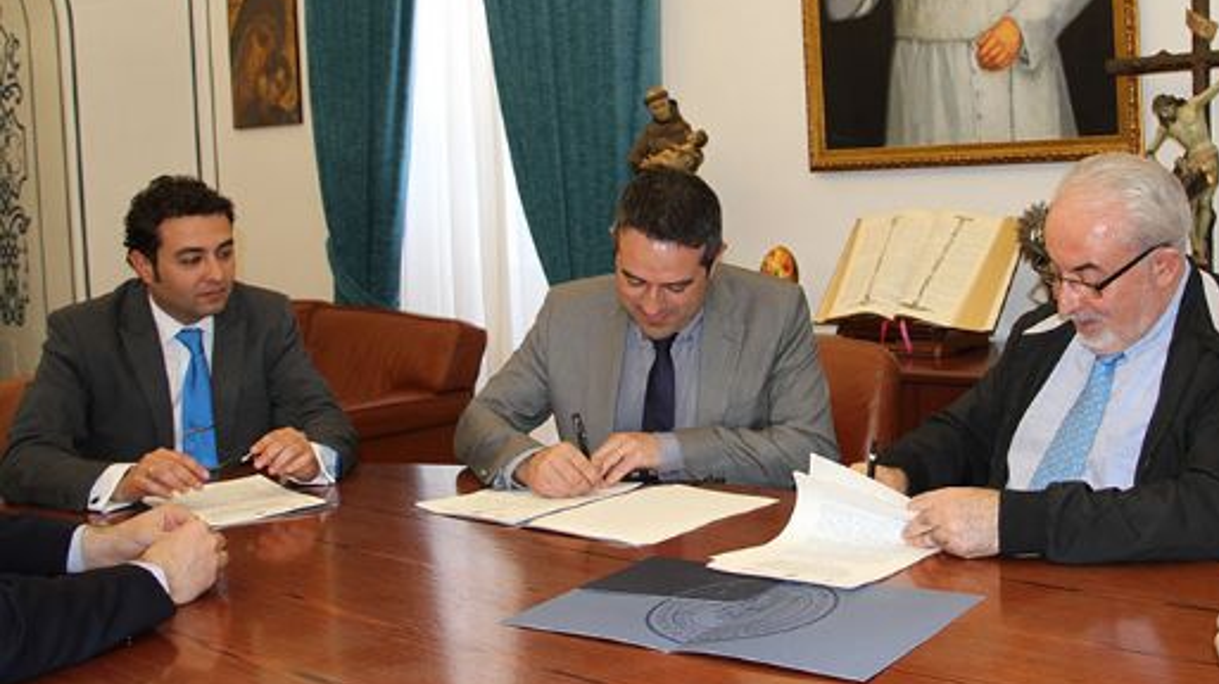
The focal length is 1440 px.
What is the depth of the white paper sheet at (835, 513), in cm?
215.6
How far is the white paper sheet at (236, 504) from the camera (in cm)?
268.6
